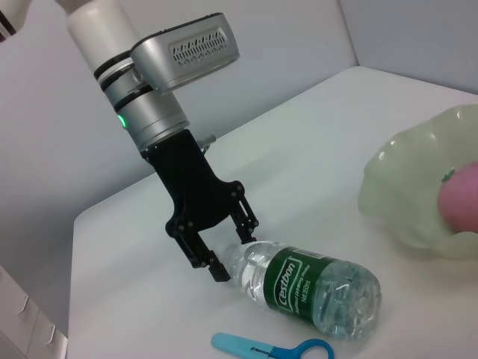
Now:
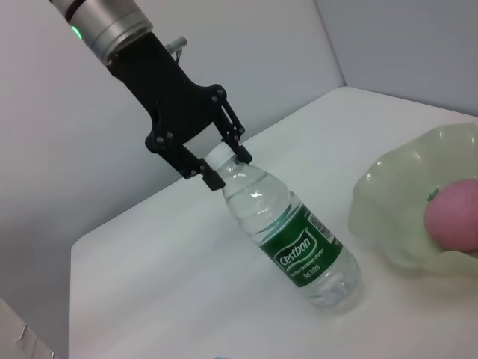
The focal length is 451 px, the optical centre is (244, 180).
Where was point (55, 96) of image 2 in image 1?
[61, 66]
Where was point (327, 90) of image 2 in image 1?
[339, 69]
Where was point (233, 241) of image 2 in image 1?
hidden
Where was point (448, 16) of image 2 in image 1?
out of view
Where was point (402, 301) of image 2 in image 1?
[412, 283]
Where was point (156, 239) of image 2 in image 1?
[161, 215]
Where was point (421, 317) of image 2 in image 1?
[431, 299]
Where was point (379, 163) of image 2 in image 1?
[392, 142]
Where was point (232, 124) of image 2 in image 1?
moved
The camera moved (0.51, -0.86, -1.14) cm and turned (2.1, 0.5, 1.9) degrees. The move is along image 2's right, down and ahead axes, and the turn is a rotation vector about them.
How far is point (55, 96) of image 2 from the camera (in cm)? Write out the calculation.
Same point in image 1: (61, 66)
Lens distortion: small
Without the rotation = (61, 66) rotated by (-2.1, -0.5, -1.9) degrees = (55, 89)
Parallax in y = 89 - 96 = -7 px, too small to triangulate
Estimated depth ≈ 74.8 cm
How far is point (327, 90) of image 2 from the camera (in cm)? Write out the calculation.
Same point in image 1: (339, 69)
Lens distortion: small
Without the rotation = (339, 69) rotated by (-2.1, -0.5, -1.9) degrees = (331, 84)
Parallax in y = 84 - 90 = -6 px, too small to triangulate
Estimated depth ≈ 89.9 cm
